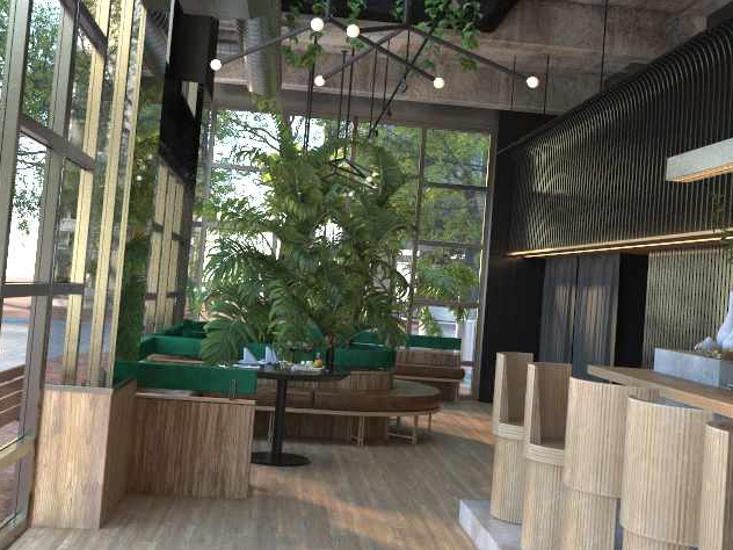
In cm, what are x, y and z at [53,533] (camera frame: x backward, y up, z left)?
(-568, -139, 169)

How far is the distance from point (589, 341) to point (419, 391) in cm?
258

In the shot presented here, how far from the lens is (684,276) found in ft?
30.1

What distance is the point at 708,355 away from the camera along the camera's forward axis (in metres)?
5.99

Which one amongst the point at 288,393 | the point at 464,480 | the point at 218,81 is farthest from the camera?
the point at 218,81

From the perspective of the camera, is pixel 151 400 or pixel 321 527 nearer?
pixel 321 527

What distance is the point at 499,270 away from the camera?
46.4ft

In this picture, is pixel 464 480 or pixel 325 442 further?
pixel 325 442

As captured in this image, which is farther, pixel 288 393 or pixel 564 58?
pixel 564 58

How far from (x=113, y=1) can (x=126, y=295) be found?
1692 mm

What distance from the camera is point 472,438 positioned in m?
10.5

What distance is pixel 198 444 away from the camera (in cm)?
687

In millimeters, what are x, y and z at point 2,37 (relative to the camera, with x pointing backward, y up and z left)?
(-4632, 1068, 1636)

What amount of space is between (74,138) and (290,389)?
13.6 ft

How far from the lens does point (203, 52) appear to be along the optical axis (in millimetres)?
9845

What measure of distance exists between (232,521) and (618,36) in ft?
21.2

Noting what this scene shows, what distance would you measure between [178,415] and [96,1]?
8.85ft

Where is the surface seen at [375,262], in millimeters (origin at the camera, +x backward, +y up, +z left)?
(-10640, 129, -90)

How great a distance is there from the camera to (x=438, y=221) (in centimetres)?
1431

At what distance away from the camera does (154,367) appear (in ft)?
22.6

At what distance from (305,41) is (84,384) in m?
7.84

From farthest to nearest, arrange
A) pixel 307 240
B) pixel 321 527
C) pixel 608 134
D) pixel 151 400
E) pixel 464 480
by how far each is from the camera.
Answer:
pixel 307 240 > pixel 608 134 > pixel 464 480 > pixel 151 400 > pixel 321 527

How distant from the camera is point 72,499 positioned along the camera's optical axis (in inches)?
229
